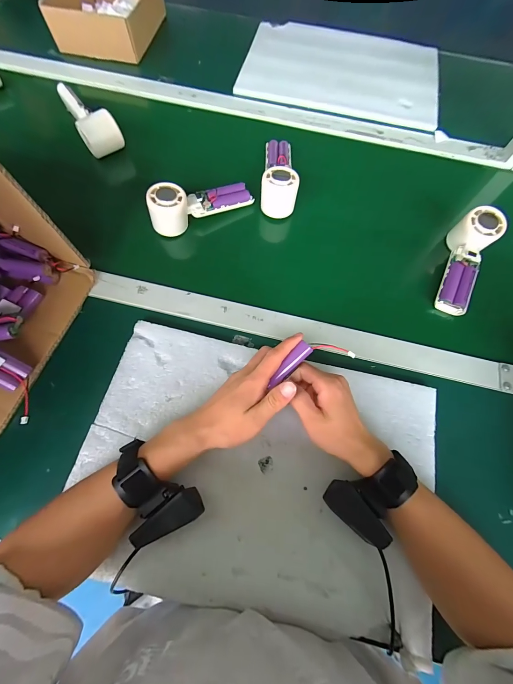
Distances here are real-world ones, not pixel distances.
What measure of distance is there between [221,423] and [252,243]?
1.166ft

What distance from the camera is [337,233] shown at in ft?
2.033

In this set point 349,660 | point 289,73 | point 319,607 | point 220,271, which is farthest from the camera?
point 289,73

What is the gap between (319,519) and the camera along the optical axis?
1.049 ft

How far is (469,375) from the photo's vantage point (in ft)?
1.304

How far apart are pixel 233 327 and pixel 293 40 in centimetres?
68.8

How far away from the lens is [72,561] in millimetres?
261

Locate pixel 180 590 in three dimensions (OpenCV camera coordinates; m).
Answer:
(-0.077, 0.251, 0.294)

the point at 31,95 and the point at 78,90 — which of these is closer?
the point at 31,95

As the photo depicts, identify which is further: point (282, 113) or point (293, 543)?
point (282, 113)

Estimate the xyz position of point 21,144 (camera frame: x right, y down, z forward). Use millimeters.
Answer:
(-509, -427, 631)

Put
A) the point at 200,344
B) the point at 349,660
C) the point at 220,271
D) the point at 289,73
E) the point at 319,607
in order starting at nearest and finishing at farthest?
the point at 349,660 → the point at 319,607 → the point at 200,344 → the point at 220,271 → the point at 289,73

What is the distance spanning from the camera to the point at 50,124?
625 mm

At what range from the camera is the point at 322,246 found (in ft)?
2.081

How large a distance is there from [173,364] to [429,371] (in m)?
0.346

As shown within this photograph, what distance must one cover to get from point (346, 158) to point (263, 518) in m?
0.638

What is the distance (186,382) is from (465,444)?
0.392 meters

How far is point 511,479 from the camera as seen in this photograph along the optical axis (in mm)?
355

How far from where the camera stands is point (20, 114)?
1.977 ft

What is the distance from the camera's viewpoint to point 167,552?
0.301 metres

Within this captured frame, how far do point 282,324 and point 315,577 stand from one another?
0.291m

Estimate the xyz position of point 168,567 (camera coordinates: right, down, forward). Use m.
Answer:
(-0.090, 0.231, 0.299)

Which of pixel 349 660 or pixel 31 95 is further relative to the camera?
pixel 31 95
